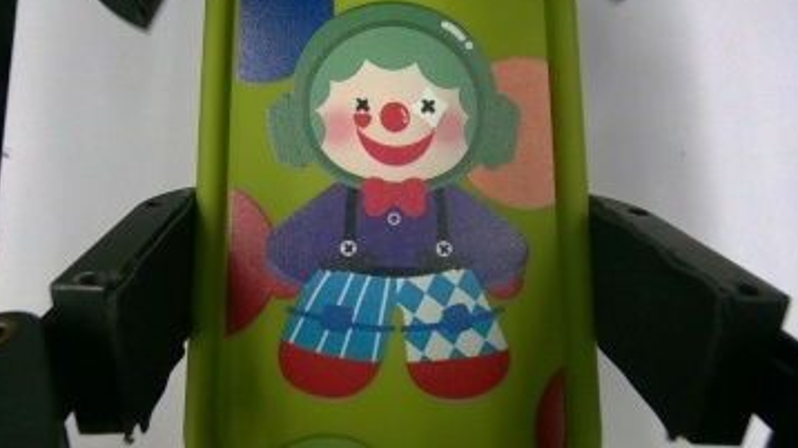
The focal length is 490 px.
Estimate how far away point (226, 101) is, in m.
0.084
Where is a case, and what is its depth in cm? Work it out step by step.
Pixel: (391, 192)
Edge pixels: (199, 180), (582, 180)
Apparent size = 582 - 199 = 383 px
Actual size ≈ 6.4 cm
Depth = focal length × actual size / apparent size = 490 × 6.4 / 383 = 8.2 cm
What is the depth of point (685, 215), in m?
0.184
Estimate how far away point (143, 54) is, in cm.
19.2
